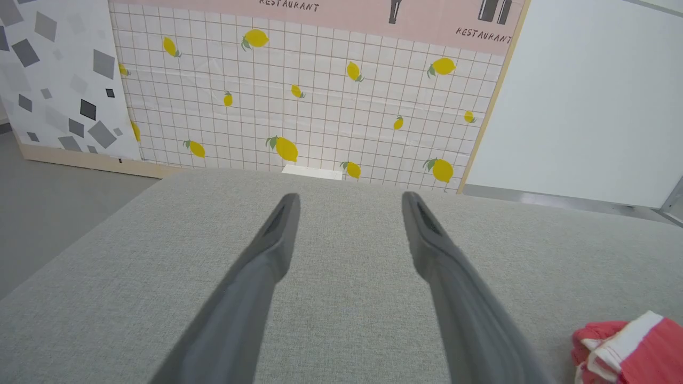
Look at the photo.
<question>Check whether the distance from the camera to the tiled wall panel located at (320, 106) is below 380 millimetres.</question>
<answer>nope</answer>
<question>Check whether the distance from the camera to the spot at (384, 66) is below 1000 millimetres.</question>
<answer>yep</answer>
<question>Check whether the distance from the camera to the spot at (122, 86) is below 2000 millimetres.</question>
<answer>yep</answer>
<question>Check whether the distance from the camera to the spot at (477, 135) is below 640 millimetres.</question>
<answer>nope</answer>
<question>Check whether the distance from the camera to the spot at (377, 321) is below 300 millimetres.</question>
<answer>yep</answer>
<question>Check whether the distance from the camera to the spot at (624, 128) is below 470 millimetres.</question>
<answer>nope</answer>
